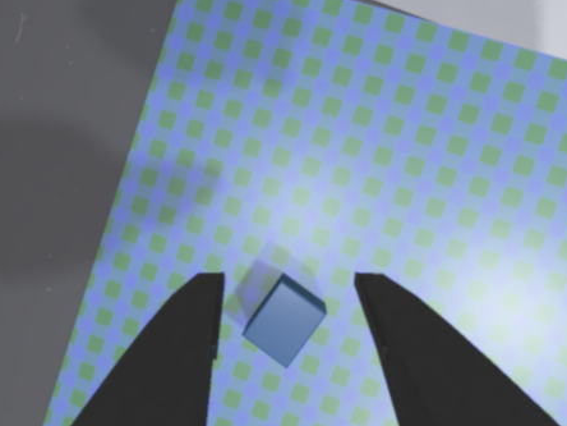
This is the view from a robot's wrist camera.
Q: State the distance between the gripper fingertips and the block.
A: 0.091 m in a straight line.
Q: how much do we translate the arm in the plane perpendicular to the gripper's axis to target pixel [55, 301]
A: Needs 0.125 m left and 0.083 m down to point at pixel [55, 301].
Q: Is the target, pixel [446, 225], left or right of where the fingers are?
A: Right, that's it.
Q: Can you tell how far pixel [446, 225] is from the camera?
A: Roughly 0.229 m.
Q: How far ahead of the fingertips, along the gripper's axis, is pixel [55, 301]?
A: Something like 0.099 m.
